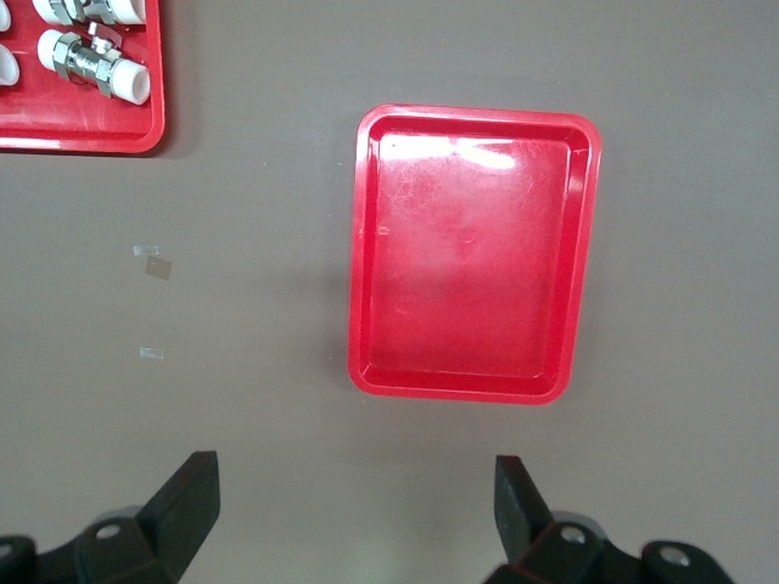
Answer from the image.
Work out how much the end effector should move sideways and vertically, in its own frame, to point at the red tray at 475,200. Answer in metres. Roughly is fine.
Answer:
right by 0.11 metres, then up by 0.12 metres
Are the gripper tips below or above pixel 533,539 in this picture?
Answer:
above
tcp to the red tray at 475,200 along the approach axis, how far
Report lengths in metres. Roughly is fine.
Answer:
roughly 0.40 metres
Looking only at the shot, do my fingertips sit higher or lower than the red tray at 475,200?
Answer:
lower
